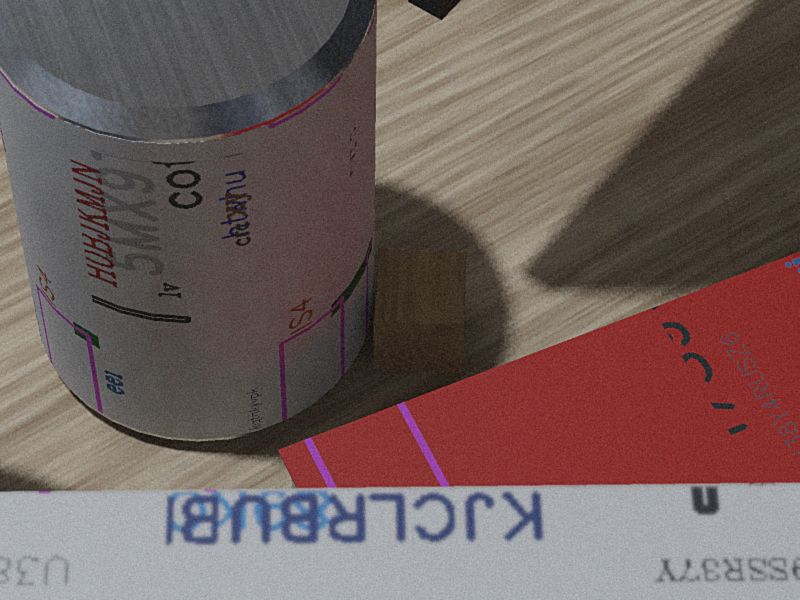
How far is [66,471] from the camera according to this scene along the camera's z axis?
511 mm

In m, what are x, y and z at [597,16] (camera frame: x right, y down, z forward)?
(0.048, -0.069, 0.586)

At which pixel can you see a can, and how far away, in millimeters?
(194, 201), 442 millimeters

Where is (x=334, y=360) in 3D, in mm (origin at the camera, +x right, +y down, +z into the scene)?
(-14, 13, 510)

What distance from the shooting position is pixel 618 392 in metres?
0.496

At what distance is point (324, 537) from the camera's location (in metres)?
0.266

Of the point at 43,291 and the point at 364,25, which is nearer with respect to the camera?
the point at 364,25

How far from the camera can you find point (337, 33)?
43.7cm

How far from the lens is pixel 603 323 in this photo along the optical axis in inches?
21.04

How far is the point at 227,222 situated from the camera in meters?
0.449

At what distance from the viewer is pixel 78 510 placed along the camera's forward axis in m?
0.267

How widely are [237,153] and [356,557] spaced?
0.588ft

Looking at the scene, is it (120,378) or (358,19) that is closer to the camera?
(358,19)

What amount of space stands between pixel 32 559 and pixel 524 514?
5.4 cm

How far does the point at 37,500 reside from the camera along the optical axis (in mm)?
268

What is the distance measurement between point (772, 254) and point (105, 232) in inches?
6.58

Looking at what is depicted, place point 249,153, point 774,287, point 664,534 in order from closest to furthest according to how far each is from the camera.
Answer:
point 664,534, point 249,153, point 774,287

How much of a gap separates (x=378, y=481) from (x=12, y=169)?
9.5 cm
